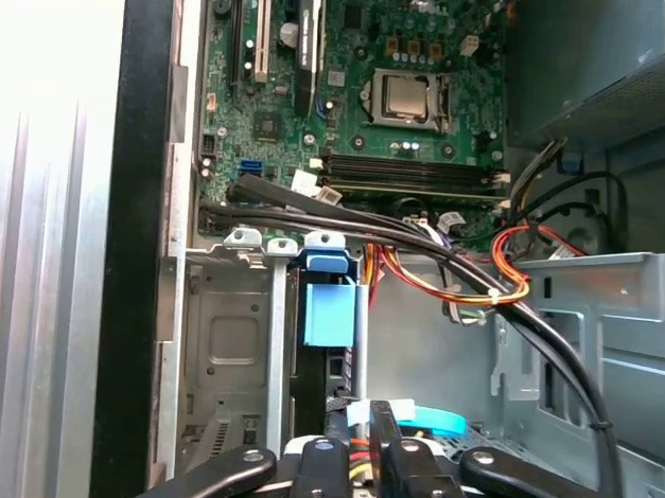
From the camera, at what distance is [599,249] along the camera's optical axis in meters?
0.36

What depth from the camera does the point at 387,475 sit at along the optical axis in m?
0.11

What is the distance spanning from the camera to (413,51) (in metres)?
0.34

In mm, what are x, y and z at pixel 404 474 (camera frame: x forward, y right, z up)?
(95, 17, -52)

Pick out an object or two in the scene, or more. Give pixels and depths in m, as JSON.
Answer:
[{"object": "green motherboard", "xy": [345, 89], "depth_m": 0.334}, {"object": "metal drive cage", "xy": [233, 343], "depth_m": 0.319}, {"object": "disk", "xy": [329, 308], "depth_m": 0.177}]

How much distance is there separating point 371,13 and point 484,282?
0.778 feet

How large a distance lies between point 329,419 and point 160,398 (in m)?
0.07

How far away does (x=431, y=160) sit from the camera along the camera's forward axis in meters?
0.34

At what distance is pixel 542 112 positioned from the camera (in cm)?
31.8

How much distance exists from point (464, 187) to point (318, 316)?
209 mm

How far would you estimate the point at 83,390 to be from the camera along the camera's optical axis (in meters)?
0.30

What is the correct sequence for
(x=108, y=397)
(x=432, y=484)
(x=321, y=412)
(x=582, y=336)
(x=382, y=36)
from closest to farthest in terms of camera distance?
(x=432, y=484) → (x=108, y=397) → (x=321, y=412) → (x=582, y=336) → (x=382, y=36)

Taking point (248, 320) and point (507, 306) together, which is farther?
point (248, 320)

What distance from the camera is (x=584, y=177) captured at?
0.33 metres

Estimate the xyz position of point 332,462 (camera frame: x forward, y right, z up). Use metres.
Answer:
(0.102, 0.000, -0.052)

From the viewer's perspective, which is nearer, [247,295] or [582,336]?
[582,336]

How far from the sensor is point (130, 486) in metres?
0.14

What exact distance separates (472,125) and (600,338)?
0.636 feet
